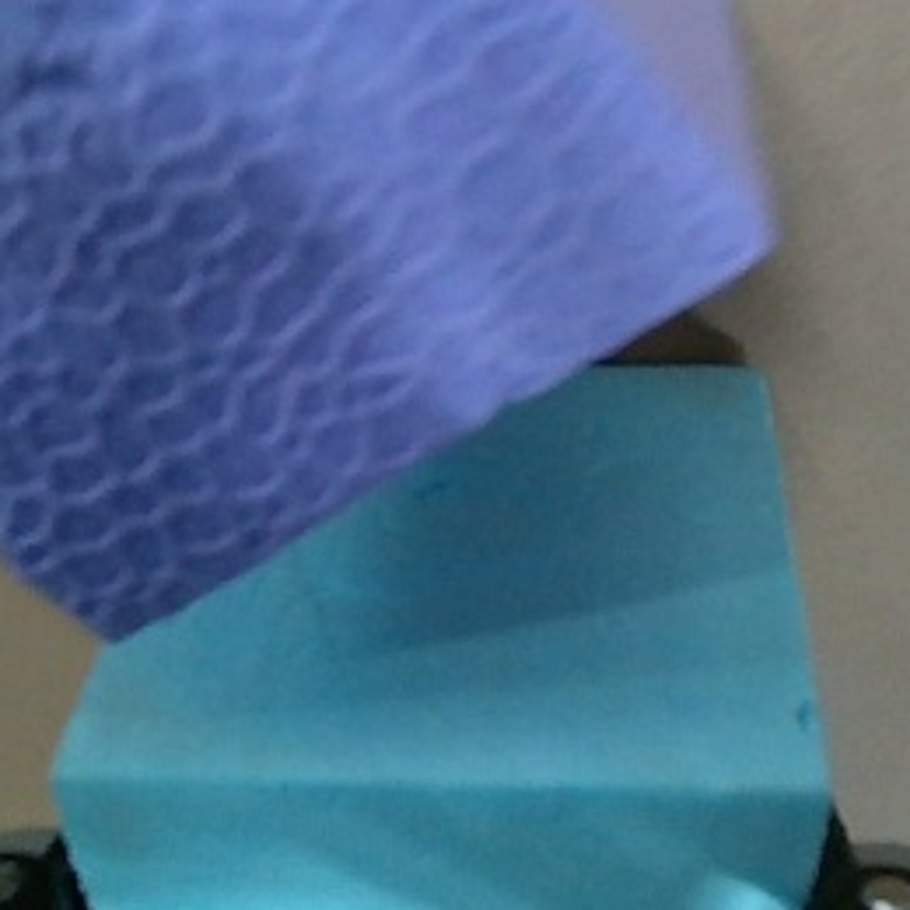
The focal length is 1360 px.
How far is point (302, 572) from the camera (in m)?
0.124
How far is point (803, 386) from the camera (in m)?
0.157
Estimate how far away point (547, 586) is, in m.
0.124
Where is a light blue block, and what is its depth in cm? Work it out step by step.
Position in the image: (449, 817)
Edge pixels: (69, 826), (814, 717)
Apparent size = √((814 - 69)² + (826 - 717)²) = 753 px
True size ≈ 6.2 cm
Distance = focal length · true size / apparent size = 1360 · 6.2 / 753 = 11.2 cm
